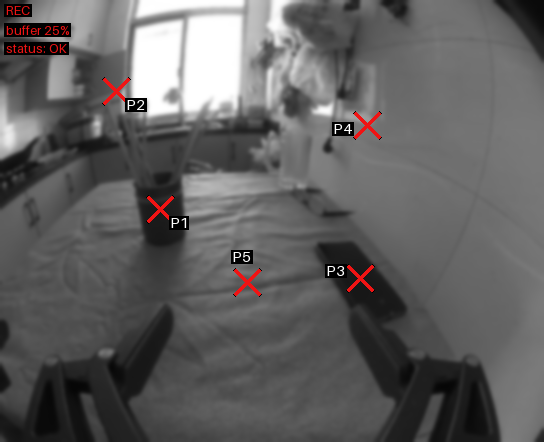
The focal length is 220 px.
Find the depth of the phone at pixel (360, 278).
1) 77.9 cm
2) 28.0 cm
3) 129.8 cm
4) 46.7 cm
2) 28.0 cm
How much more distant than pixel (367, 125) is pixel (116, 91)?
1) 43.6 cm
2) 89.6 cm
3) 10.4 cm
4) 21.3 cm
2) 89.6 cm
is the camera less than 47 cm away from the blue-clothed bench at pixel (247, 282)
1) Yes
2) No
1) Yes
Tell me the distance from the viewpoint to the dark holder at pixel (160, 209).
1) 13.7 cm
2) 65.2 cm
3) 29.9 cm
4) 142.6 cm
3) 29.9 cm
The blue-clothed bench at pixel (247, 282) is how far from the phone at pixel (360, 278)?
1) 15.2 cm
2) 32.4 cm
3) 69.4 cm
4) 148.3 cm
1) 15.2 cm
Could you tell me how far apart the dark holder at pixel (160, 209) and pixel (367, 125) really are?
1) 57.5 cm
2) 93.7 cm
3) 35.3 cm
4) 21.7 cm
1) 57.5 cm
